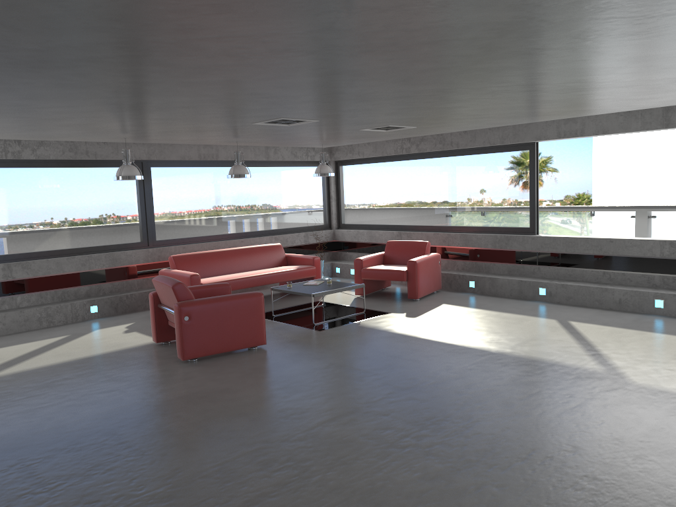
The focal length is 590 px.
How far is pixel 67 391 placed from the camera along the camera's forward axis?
5635 mm

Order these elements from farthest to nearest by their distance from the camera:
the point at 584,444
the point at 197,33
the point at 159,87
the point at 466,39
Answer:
the point at 159,87 > the point at 584,444 > the point at 466,39 > the point at 197,33

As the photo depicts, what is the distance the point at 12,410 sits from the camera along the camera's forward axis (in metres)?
5.18

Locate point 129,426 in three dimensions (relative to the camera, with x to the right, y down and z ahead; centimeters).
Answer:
(-168, 139, 471)

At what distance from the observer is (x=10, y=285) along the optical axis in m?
8.50

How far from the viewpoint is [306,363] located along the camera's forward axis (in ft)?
20.5

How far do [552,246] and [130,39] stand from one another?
7664 mm

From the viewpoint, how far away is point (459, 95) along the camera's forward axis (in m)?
5.37

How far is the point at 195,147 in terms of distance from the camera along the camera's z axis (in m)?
10.4

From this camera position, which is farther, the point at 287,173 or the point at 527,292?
the point at 287,173

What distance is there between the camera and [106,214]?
9.57 m

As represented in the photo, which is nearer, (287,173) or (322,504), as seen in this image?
(322,504)

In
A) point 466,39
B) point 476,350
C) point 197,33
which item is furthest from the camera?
point 476,350

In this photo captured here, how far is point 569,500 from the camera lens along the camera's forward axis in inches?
132

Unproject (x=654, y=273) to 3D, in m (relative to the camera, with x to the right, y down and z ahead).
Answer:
(4.40, 0.28, 8.14)

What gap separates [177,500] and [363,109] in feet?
13.4

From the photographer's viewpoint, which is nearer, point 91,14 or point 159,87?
point 91,14

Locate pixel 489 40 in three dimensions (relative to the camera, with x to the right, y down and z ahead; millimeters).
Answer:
(870, -1222, 3360)

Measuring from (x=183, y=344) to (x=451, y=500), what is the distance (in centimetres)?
381

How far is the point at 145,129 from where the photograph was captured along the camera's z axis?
278 inches

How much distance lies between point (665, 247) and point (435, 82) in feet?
16.9

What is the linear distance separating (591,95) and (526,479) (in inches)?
151

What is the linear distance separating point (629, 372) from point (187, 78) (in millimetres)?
4691
